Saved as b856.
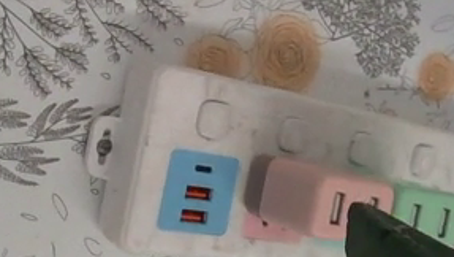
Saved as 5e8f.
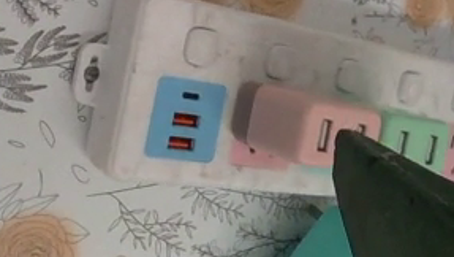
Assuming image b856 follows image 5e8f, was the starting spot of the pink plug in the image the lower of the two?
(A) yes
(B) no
(B) no
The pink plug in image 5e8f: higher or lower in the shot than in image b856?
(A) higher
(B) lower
(A) higher
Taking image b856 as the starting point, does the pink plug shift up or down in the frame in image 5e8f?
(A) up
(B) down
(A) up
